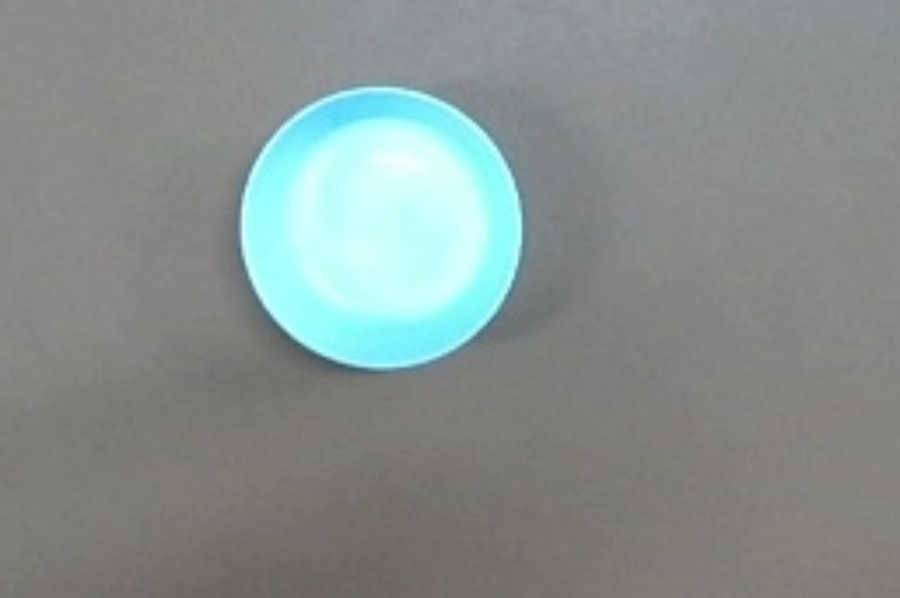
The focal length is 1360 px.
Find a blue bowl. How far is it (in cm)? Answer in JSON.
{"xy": [383, 201], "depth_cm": 60.8}
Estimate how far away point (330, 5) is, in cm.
60.3
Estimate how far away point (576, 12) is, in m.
0.603
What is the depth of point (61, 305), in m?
0.628
